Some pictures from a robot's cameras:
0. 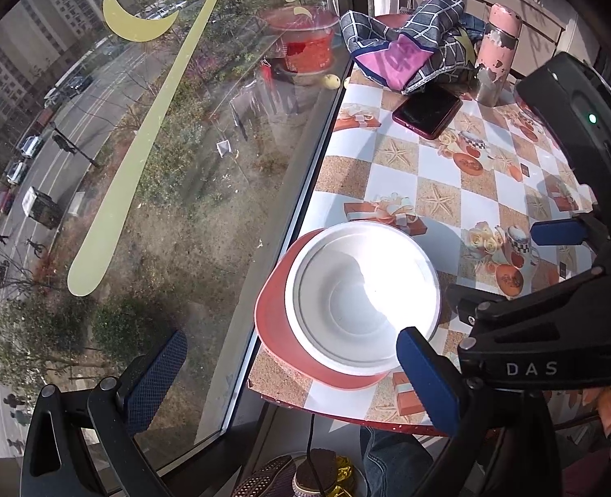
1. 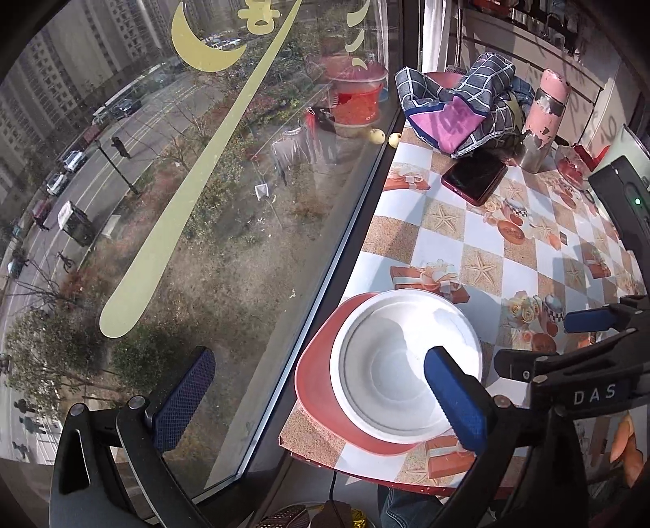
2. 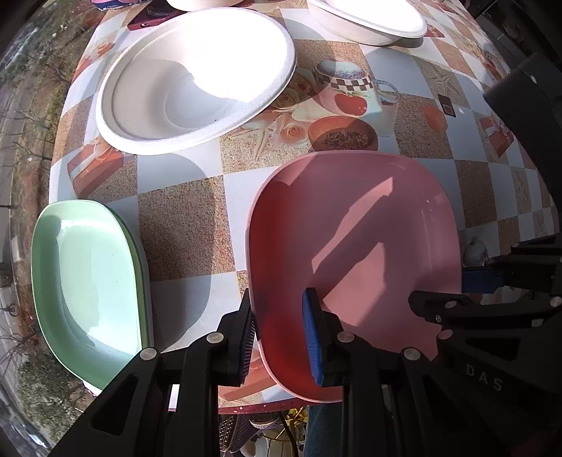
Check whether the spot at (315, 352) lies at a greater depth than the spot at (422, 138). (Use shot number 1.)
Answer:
no
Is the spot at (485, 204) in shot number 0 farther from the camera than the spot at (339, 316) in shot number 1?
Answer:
yes
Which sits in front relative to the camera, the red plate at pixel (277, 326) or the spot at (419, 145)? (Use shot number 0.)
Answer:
the red plate at pixel (277, 326)
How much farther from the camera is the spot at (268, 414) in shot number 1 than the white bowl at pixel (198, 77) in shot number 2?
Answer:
411 mm
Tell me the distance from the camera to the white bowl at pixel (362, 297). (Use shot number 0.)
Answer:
231 mm
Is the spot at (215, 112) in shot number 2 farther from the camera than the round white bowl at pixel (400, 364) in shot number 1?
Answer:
no
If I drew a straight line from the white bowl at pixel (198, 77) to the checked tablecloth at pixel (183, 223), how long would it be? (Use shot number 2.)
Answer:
119 mm
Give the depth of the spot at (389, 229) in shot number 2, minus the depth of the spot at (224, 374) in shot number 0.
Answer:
-455 mm
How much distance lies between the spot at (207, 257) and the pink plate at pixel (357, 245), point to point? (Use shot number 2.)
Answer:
95 mm
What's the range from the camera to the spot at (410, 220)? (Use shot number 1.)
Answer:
305 mm
